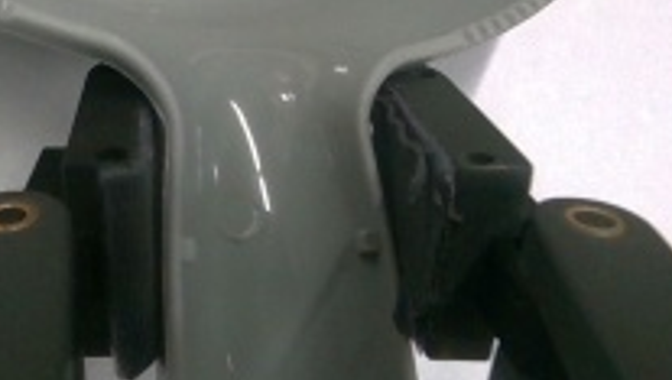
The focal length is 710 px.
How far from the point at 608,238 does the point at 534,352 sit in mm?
14

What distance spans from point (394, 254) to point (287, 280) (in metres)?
0.014

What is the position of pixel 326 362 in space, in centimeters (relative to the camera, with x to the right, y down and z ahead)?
(-0.1, 2.0, 8.5)

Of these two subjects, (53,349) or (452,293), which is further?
(452,293)

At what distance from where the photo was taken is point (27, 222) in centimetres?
7.2

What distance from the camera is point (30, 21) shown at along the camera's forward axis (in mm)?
80

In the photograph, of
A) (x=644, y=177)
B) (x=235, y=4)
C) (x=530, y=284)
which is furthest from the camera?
(x=644, y=177)

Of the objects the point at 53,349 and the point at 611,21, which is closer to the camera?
the point at 53,349

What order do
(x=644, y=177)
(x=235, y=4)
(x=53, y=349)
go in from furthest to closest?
(x=644, y=177) > (x=235, y=4) > (x=53, y=349)

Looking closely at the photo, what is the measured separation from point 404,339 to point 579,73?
10.1 centimetres

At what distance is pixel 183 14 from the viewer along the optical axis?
0.111m

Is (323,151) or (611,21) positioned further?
(611,21)

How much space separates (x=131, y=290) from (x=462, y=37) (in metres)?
0.062

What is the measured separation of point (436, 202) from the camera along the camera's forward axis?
0.084 meters

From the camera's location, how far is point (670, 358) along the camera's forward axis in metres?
0.065

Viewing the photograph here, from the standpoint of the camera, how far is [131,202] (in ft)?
0.251

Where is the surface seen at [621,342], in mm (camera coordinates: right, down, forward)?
(24, 13, 66)

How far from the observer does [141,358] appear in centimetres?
8.3

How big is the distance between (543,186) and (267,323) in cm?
8.9

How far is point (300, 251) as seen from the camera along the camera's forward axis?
90mm

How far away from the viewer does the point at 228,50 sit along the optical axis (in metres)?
0.102

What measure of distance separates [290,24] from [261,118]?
0.082 feet

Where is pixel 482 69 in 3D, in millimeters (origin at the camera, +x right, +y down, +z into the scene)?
(30, -25, 154)
